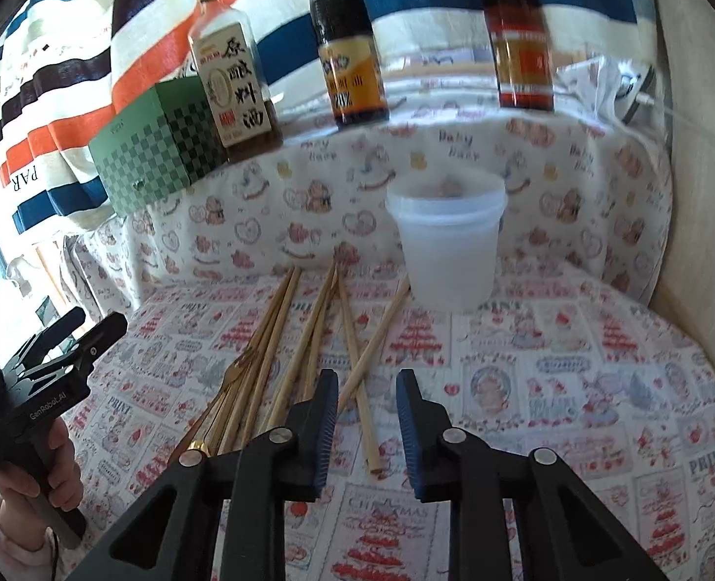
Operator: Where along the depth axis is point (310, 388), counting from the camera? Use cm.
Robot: 21.2 cm.
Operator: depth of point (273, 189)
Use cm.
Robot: 30.4 cm.
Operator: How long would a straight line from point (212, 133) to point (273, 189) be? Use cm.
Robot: 12.8 cm.
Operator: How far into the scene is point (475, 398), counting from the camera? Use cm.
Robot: 17.8 cm.
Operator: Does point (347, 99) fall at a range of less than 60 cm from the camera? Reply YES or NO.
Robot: YES.
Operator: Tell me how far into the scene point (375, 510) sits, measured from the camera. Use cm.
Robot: 13.2 cm.
